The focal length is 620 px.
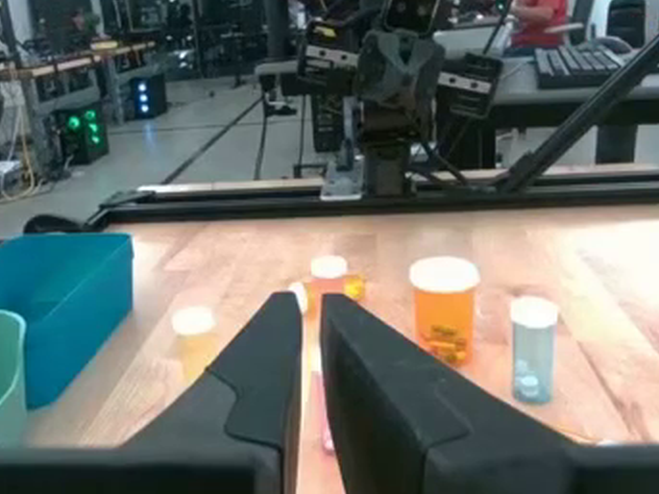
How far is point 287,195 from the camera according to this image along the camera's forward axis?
81.3 centimetres

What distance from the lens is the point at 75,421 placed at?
0.405 m

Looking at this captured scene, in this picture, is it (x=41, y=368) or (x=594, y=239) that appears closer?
(x=41, y=368)

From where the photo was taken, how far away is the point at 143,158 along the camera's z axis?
15.519 feet

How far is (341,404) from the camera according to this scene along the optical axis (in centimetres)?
9.1

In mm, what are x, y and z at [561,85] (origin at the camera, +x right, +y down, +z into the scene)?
(389, -275, 1092)

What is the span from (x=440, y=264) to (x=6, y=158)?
183.65 inches

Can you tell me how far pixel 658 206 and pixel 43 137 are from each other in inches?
178.67

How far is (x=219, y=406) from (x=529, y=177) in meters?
0.718

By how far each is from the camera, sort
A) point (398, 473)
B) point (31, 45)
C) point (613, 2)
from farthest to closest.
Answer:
point (31, 45) > point (613, 2) > point (398, 473)

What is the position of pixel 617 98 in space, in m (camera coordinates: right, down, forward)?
(0.307, -0.160, 0.701)

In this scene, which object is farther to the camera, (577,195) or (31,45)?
(31,45)

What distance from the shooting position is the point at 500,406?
69 millimetres

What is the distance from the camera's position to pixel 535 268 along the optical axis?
596 millimetres

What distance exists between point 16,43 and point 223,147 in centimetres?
168.2

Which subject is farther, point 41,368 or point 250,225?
point 250,225

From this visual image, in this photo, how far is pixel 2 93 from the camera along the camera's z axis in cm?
431.0

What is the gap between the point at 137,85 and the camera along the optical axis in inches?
205.55

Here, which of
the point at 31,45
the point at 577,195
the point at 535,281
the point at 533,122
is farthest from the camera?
the point at 31,45

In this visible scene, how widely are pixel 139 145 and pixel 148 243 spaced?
4643mm

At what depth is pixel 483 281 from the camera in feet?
1.888

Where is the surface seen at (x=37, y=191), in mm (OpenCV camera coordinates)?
(-2017, -382, 4070)

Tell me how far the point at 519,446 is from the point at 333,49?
0.550 metres
